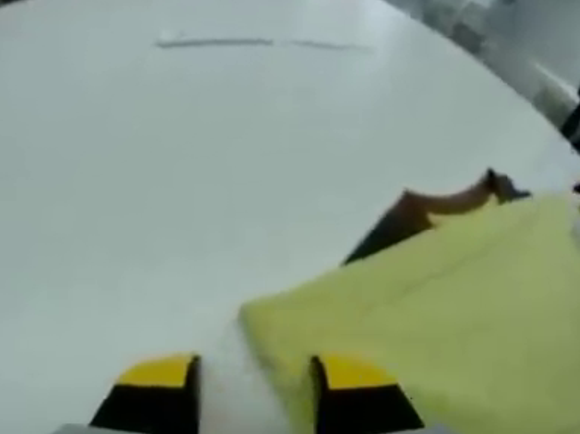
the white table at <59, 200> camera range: 15 cm
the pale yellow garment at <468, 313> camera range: 16 cm
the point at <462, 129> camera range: 32 cm
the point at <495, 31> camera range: 324 cm
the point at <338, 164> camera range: 22 cm
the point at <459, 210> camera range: 22 cm
